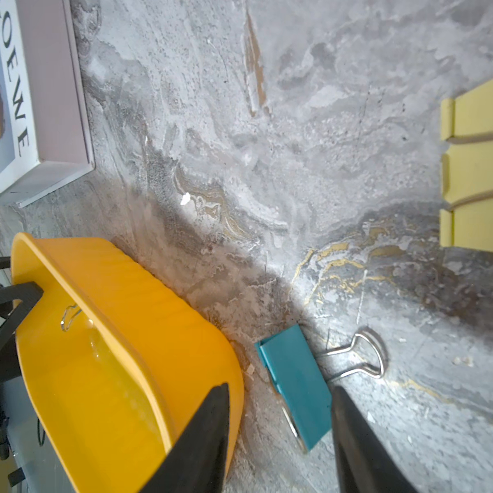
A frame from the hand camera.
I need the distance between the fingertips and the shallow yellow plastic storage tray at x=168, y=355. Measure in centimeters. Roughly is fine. About 8 cm
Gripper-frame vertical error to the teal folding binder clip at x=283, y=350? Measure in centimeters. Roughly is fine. 2 cm down
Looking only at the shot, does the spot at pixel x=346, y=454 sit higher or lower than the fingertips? Lower
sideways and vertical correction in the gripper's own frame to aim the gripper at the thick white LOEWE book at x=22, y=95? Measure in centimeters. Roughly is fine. 23 cm left, 9 cm up
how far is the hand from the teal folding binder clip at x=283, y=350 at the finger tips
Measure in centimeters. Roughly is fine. About 5 cm
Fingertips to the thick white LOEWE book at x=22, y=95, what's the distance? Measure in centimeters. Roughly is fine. About 32 cm
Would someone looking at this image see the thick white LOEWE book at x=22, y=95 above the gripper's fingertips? Yes
